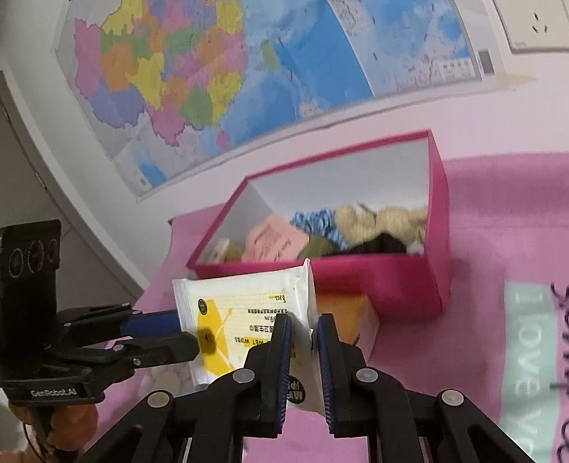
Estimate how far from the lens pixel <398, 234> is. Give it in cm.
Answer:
~26.1 cm.
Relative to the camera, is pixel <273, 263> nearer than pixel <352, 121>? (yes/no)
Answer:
Yes.
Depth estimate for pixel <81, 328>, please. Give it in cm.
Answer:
~16.2 cm.
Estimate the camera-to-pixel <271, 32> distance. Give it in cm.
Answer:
~29.2 cm.
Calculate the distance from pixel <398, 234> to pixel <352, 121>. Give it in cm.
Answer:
~16.5 cm.
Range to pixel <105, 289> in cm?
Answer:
~129.4 cm.
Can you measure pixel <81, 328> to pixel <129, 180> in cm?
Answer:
~71.7 cm.
